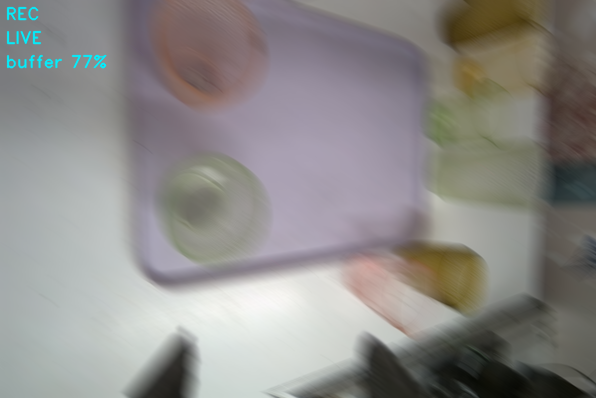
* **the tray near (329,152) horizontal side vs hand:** right
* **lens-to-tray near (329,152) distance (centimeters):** 32.5
